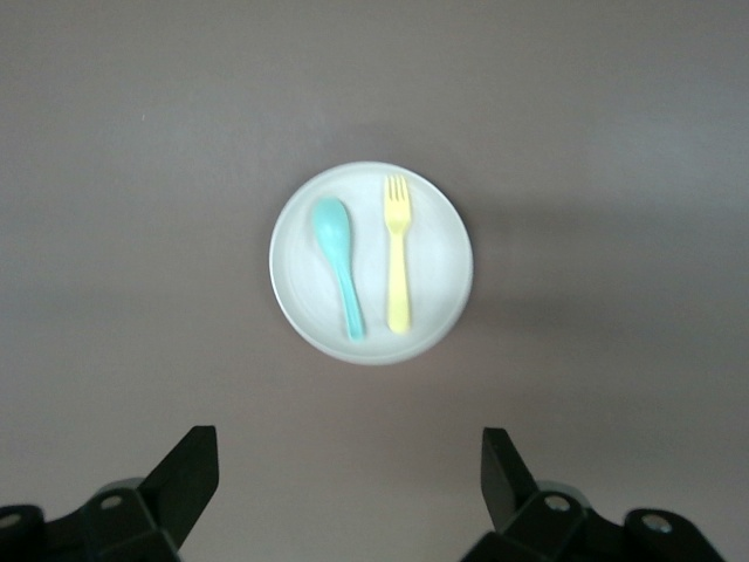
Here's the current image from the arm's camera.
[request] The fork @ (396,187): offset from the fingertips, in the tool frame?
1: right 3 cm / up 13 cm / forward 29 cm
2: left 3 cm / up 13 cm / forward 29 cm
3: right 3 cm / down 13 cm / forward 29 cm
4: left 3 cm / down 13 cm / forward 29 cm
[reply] 1: right 3 cm / up 13 cm / forward 29 cm
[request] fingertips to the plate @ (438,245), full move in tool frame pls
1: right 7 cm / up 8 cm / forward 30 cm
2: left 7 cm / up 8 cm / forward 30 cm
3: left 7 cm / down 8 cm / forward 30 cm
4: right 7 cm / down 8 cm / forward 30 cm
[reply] 1: right 7 cm / up 8 cm / forward 30 cm
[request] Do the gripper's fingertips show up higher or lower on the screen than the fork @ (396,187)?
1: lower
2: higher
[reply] 1: lower
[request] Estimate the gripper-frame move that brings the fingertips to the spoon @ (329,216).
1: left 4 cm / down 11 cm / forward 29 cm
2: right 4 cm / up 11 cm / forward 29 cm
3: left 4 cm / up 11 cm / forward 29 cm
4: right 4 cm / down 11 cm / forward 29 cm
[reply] 3: left 4 cm / up 11 cm / forward 29 cm
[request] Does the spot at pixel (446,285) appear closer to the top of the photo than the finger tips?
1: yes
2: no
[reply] 1: yes
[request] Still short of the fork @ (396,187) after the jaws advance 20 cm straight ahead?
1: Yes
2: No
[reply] 1: Yes
